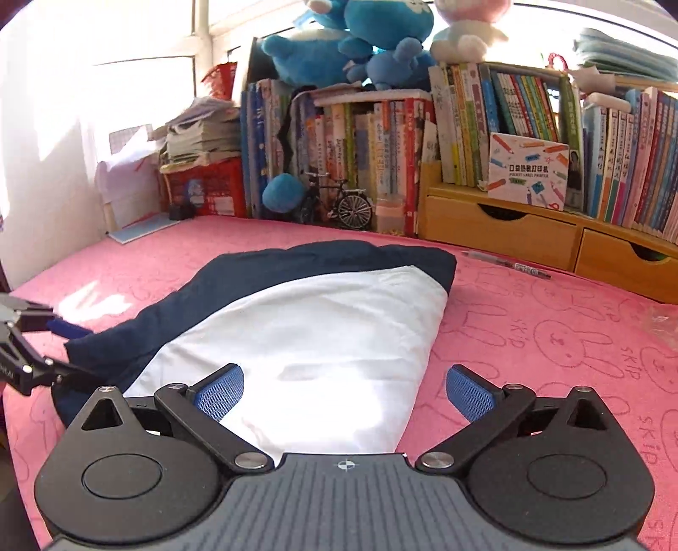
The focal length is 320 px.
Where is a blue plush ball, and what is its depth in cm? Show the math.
Pixel: (283, 194)
Edge pixels: (268, 183), (298, 205)
Span in pixels = sqrt((298 - 268)**2 + (205 - 183)**2) = 37 px
Physical span ~ 6.9 cm
Distance from the camera = focal length * physical span / span in pixels = 320 * 6.9 / 37 = 59.7 cm
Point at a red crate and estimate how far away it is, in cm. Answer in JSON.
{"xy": [212, 188], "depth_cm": 65.6}
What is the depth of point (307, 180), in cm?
57.3
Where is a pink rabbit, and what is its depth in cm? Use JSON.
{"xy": [460, 50], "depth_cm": 36.8}
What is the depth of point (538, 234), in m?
0.38
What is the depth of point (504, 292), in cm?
35.0
